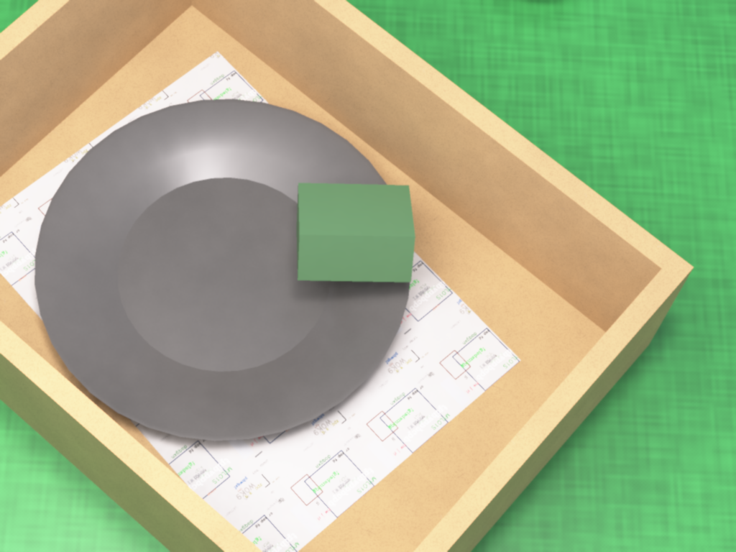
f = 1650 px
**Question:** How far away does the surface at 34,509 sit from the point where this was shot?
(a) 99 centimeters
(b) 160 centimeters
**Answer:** a

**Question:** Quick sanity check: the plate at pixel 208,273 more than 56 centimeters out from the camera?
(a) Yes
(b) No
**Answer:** a

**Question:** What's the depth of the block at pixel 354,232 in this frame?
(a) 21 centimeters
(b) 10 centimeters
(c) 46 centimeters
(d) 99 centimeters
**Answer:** d

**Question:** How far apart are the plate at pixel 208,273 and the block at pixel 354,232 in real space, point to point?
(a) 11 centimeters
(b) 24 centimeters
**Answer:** a

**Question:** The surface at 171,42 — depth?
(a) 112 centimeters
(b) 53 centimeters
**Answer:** a

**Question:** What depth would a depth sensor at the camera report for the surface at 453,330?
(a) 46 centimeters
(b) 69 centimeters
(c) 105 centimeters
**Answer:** c

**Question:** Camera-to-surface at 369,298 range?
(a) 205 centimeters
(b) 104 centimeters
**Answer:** b

